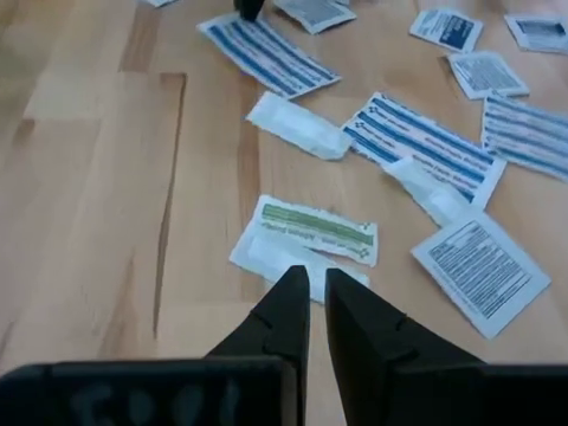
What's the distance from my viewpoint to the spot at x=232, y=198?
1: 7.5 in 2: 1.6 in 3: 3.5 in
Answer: 1
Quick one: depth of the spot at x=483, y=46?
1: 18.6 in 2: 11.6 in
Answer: 2
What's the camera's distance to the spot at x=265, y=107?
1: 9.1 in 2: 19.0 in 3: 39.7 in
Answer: 1
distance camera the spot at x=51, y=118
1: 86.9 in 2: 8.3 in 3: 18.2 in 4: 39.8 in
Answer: 2
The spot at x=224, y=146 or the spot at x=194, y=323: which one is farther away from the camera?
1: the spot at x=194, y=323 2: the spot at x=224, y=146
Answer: 2
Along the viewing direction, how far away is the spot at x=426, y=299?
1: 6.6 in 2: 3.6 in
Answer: 1
